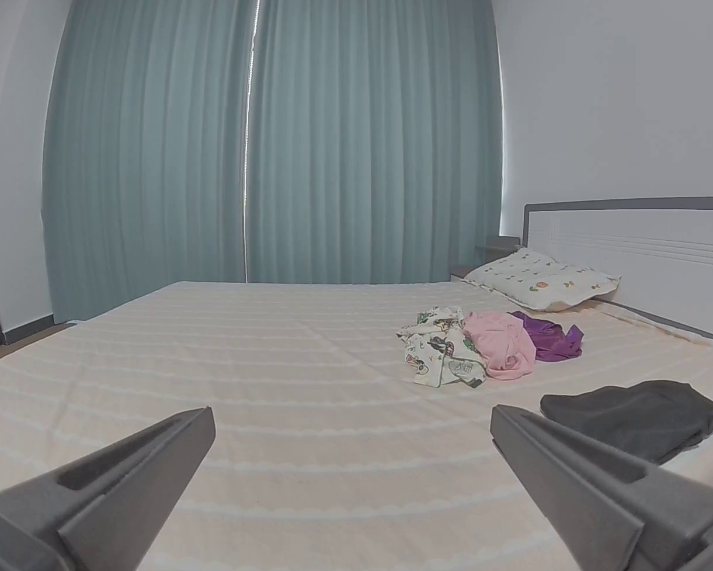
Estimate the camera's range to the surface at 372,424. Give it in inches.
That's 18.3 inches.
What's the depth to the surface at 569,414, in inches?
Somewhere near 16.6 inches.
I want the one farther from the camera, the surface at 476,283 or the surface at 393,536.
The surface at 476,283 is further away.
